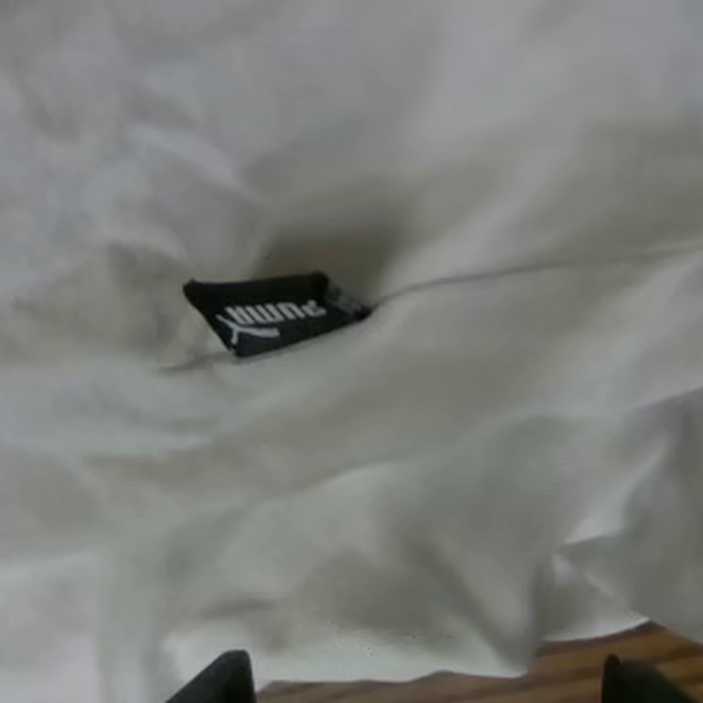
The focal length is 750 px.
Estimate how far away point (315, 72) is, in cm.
8.7
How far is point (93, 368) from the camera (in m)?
0.111
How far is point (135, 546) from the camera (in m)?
0.130
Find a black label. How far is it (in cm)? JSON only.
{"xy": [271, 313], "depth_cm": 9.8}
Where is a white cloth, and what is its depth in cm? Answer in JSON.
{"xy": [676, 211], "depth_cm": 9.2}
